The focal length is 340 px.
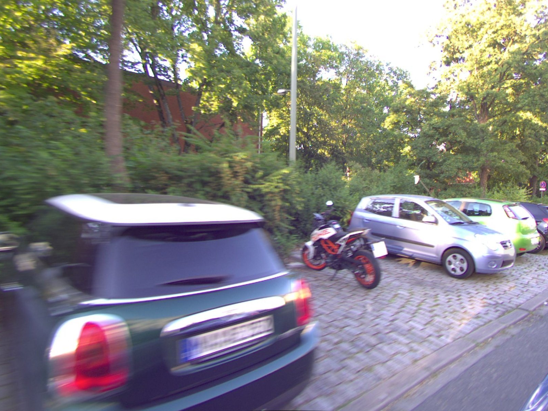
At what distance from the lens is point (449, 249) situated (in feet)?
21.9

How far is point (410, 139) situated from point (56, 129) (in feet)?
50.2

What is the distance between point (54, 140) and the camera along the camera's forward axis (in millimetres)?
7390

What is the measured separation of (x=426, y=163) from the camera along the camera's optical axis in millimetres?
15918

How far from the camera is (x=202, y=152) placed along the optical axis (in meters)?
6.22

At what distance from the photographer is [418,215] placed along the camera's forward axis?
7.99 metres

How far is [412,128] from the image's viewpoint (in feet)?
48.9

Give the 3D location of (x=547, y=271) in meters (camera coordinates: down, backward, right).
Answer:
(1.38, -7.22, 5.99)

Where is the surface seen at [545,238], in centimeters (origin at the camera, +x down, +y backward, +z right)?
(91, -928, 765)

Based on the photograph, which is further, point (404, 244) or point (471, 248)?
point (404, 244)

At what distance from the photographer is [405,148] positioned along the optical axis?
17148 mm

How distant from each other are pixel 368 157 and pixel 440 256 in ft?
94.9

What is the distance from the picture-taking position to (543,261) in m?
7.97

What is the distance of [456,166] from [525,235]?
666 centimetres

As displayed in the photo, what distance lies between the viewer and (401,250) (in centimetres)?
729

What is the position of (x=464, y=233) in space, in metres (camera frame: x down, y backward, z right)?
(0.50, -6.29, 3.61)

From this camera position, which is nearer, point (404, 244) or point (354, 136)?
point (404, 244)

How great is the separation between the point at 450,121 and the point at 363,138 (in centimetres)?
1476

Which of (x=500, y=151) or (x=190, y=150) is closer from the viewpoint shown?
(x=190, y=150)

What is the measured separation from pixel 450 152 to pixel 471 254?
998 cm

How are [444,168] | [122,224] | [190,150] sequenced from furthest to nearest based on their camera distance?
[444,168]
[190,150]
[122,224]

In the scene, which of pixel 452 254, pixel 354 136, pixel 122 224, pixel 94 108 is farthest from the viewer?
pixel 354 136

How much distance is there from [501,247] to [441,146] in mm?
9540
